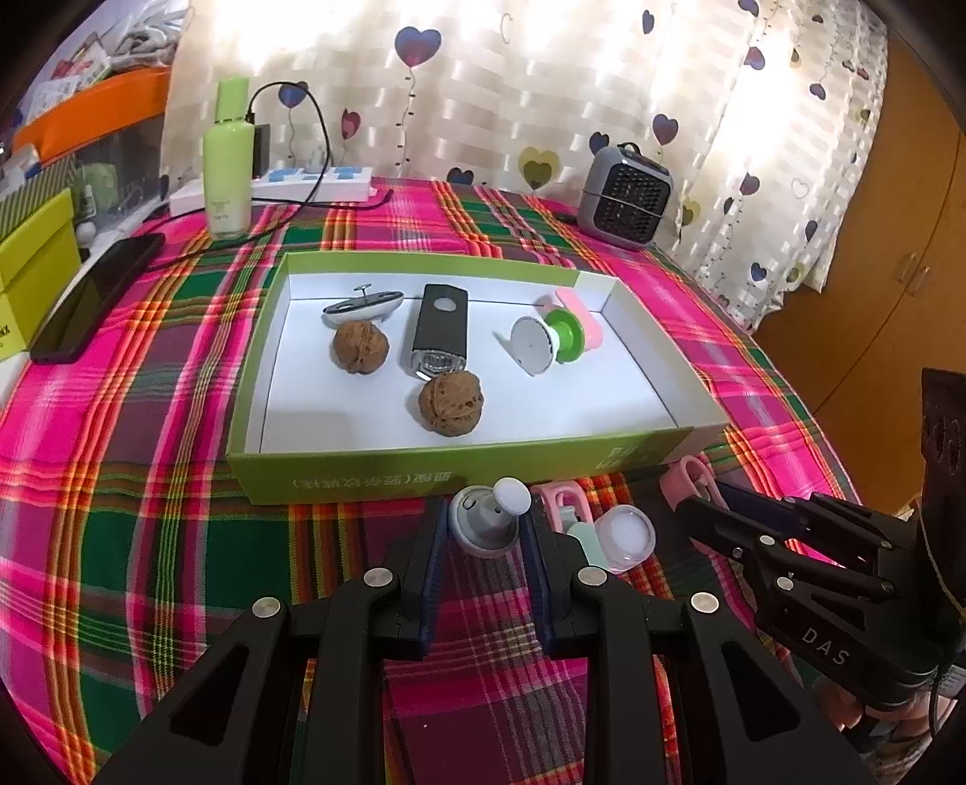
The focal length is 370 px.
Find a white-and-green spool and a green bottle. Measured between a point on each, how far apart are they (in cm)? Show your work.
White-and-green spool: at (546, 340), depth ≈ 19.4 cm
Green bottle: at (227, 162), depth ≈ 20.2 cm
Offset in the image plane ≈ 29.8 cm
Depth offset = 20.2 - 19.4 = 0.8 cm
Total distance = sqrt(offset in the image plane^2 + depth offset^2) = sqrt(29.8^2 + 0.8^2) = 29.8 cm
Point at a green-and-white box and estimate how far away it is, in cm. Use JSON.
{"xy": [422, 476], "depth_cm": 13.4}
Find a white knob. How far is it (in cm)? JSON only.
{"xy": [486, 522], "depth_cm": 11.1}
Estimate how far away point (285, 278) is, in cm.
19.0
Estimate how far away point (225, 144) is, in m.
0.188
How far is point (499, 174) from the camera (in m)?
0.515
